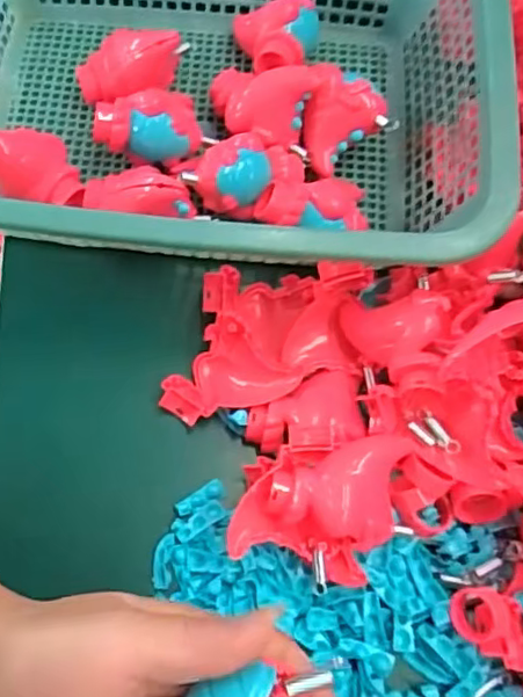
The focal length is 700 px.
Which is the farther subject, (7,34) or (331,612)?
(7,34)

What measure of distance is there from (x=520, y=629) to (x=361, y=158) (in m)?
0.296

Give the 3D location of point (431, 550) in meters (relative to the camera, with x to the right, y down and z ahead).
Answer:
(0.087, 0.106, 0.390)

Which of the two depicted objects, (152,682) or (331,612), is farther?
(331,612)

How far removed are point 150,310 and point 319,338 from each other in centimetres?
11.1

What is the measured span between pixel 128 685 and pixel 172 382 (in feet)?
0.635

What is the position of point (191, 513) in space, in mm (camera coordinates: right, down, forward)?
(-41, 91, 386)

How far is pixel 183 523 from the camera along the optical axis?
38.2cm

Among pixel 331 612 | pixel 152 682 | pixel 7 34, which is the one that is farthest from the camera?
pixel 7 34

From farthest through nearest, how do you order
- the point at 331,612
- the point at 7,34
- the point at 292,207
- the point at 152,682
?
the point at 7,34
the point at 292,207
the point at 331,612
the point at 152,682

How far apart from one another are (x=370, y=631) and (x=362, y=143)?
302 mm

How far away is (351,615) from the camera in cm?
36.4

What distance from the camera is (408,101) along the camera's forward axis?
49.4 centimetres

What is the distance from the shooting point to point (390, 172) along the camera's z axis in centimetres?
48.6

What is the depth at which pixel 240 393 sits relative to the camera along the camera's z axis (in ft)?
1.320

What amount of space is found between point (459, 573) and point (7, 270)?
1.040ft

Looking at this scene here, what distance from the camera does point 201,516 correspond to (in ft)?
1.263

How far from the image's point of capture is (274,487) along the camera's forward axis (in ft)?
1.175

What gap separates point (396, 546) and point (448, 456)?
5.5 centimetres

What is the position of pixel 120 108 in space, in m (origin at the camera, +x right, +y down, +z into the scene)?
(-0.091, -0.152, 0.429)

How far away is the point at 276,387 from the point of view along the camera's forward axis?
0.398 m

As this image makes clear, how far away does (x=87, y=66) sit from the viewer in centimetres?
45.0
